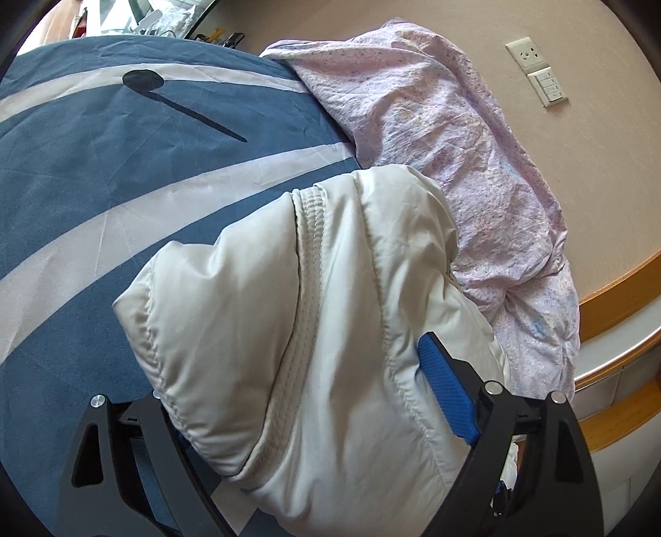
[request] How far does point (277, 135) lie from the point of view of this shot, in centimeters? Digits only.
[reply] 22.4
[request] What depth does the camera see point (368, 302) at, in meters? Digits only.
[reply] 0.104
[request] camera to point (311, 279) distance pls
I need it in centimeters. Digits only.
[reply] 9.9
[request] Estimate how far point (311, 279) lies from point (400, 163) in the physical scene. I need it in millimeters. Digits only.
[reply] 305
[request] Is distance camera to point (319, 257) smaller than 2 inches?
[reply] no
